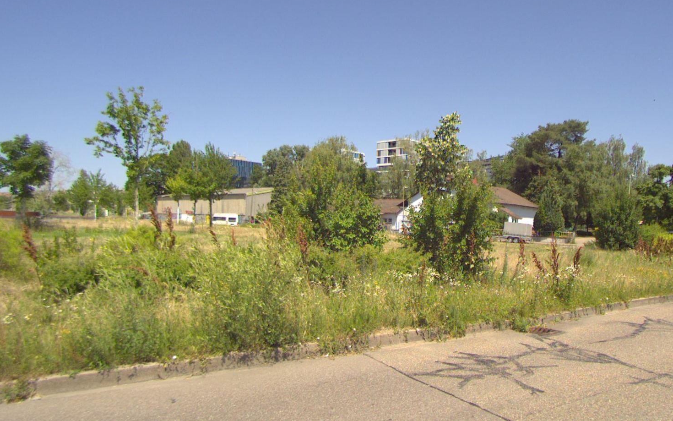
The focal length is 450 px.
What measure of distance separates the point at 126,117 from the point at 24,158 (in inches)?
610

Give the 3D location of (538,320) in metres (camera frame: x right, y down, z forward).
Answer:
(3.57, 1.87, 7.63)

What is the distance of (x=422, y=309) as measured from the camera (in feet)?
21.8

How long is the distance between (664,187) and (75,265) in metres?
45.8

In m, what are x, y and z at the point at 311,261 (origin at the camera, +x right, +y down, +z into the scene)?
(-0.45, 0.91, 8.27)

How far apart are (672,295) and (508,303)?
5919 millimetres

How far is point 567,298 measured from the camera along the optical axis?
27.1 feet

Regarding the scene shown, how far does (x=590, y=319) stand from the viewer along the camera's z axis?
757cm

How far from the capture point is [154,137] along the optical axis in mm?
17607

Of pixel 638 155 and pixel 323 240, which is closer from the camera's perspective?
pixel 323 240

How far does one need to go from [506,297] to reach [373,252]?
2.87 m

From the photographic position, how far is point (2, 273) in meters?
8.13

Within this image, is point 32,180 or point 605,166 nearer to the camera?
point 32,180

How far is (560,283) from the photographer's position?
8.47 meters

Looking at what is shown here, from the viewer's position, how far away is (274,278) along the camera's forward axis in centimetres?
525

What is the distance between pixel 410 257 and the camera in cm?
926

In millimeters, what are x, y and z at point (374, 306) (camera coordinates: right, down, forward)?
(580, 1392, 6693)

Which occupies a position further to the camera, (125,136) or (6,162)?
(6,162)

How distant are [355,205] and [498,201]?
54523 millimetres

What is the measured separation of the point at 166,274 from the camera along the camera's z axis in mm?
7199

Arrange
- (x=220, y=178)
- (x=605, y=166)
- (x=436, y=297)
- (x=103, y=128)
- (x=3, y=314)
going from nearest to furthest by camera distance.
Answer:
1. (x=3, y=314)
2. (x=436, y=297)
3. (x=103, y=128)
4. (x=220, y=178)
5. (x=605, y=166)

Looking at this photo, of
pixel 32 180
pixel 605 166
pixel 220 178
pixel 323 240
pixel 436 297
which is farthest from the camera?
pixel 605 166

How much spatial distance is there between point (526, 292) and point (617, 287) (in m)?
2.82
